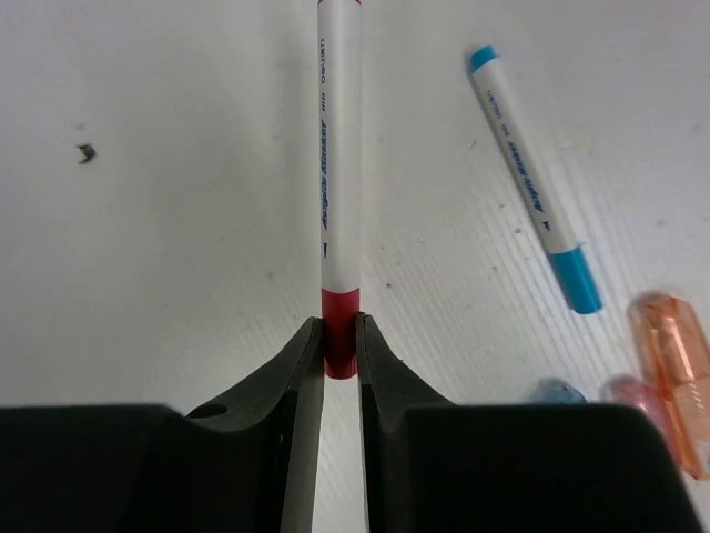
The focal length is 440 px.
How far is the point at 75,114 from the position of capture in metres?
0.204

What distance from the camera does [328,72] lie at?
0.127 meters

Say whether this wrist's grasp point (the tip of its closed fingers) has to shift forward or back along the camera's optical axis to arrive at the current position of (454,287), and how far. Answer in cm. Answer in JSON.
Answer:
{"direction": "forward", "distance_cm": 5.2}

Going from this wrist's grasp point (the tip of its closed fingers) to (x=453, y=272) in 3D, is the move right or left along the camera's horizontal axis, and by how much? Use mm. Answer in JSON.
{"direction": "right", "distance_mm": 49}

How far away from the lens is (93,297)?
0.712 ft

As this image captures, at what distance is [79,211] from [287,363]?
0.557 ft

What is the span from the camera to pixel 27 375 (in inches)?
8.93

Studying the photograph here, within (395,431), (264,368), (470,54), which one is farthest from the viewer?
(470,54)

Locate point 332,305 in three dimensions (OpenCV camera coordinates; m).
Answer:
(-0.008, 0.011, 0.140)

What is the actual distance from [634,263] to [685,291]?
0.085ft

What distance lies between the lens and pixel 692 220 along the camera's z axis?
0.188 meters

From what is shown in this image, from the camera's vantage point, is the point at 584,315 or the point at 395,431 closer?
the point at 395,431

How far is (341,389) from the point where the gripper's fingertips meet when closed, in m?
0.075

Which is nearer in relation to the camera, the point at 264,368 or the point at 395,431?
the point at 395,431

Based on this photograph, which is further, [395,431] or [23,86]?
[23,86]

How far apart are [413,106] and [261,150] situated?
2.78 inches

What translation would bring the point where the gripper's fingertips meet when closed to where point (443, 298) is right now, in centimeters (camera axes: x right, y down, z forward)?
(4.5, -0.6, 5.3)

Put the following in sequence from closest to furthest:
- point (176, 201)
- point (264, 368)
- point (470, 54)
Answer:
point (264, 368), point (470, 54), point (176, 201)

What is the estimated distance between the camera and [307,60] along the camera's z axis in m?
0.192

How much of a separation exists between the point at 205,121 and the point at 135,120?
0.034 metres

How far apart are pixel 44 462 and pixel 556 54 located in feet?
0.698

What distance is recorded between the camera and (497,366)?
20.4 cm

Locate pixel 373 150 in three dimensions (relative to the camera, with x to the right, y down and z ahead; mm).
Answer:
(7, -53, 195)

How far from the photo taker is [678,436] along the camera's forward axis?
7.59 inches

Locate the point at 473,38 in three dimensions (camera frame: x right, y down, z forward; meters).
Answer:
(0.049, -0.098, 0.185)

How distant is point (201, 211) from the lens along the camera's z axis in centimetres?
20.6

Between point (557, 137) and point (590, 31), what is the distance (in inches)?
1.74
